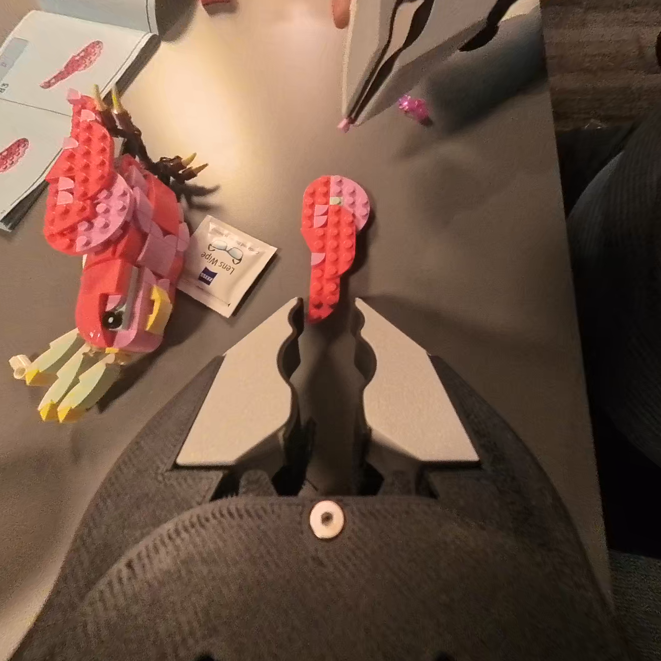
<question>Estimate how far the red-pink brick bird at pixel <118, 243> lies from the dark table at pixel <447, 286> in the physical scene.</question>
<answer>16.9 centimetres.</answer>
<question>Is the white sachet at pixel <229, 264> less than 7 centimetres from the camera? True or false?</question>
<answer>False.</answer>
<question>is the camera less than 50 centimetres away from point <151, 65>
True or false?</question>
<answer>True.</answer>
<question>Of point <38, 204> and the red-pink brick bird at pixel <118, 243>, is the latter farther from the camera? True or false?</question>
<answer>False.</answer>
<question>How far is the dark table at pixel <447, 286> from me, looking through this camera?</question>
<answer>15.4 centimetres.</answer>
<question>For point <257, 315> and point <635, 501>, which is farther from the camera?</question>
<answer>Point <635, 501>.</answer>
